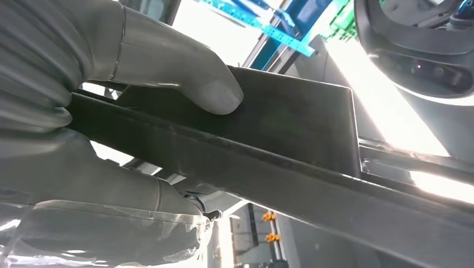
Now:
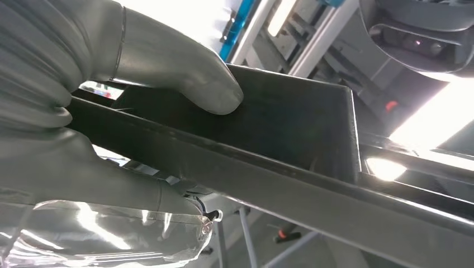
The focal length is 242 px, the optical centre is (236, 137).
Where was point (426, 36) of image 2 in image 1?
[426, 59]
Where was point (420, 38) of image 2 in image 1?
[419, 62]
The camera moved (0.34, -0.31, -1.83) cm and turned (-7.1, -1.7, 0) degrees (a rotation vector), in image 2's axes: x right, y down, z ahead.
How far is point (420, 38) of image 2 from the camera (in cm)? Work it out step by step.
In image 1: (419, 62)
Lens distortion: small
Without the rotation = (419, 62) rotated by (7.1, 1.7, 0) degrees = (440, 25)
Parallax in x = 440 - 420 = 20 px
Pixels from centre = 440 - 236 = 204 px
Depth = (focal length × move right - pixels from centre × move ahead) / parallax = (242 × 0.34 - 204 × (-1.83)) / 20 = (82.28 - (-373.32)) / 20 = 455.6 / 20 = 22.8 cm
